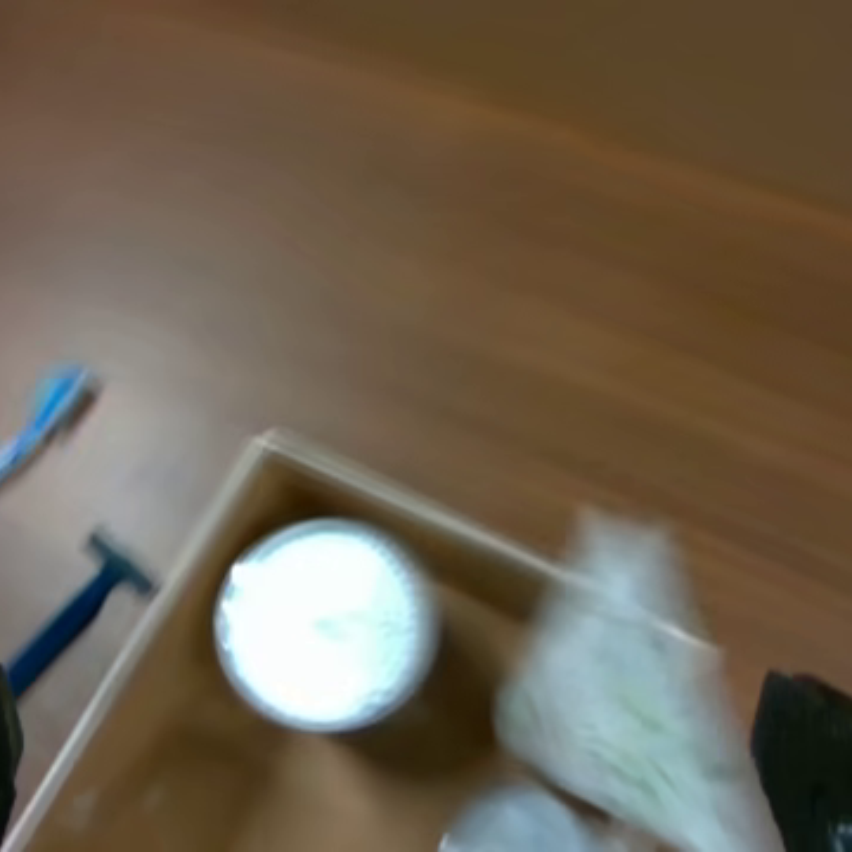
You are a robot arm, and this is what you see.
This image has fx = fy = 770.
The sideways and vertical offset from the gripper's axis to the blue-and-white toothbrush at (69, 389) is 194 millimetres to the left and 92 millimetres down.
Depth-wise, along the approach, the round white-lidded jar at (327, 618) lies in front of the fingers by 168 millimetres.
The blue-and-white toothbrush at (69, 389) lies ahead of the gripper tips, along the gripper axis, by 330 millimetres.
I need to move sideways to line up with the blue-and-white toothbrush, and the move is 194 millimetres to the left.
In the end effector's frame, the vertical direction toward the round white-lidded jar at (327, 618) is down.
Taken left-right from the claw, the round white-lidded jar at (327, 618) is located 32 millimetres to the left.
